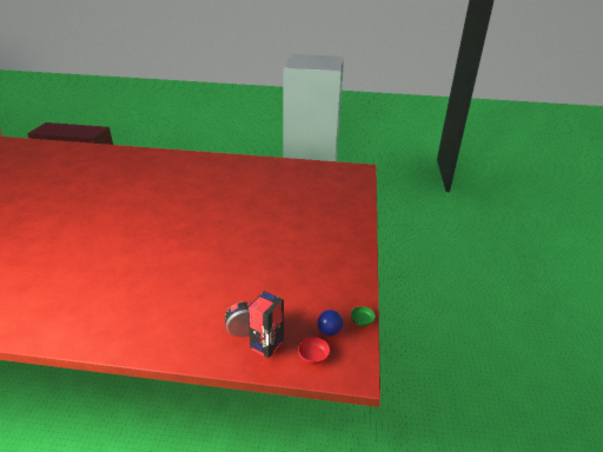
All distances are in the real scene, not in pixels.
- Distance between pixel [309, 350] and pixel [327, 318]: 0.083 m
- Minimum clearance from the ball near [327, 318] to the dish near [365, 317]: 0.032 m
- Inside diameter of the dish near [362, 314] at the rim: 0.056 m
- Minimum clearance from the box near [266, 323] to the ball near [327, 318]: 0.082 m
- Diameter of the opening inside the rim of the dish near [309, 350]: 0.067 m
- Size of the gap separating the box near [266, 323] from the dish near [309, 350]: 0.045 m
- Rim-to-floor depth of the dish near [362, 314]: 0.015 m
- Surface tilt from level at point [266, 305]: 1°
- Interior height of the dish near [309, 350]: 0.019 m
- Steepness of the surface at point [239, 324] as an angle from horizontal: 90°
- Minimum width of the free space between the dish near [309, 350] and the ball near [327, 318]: 0.019 m
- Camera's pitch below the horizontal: 34°
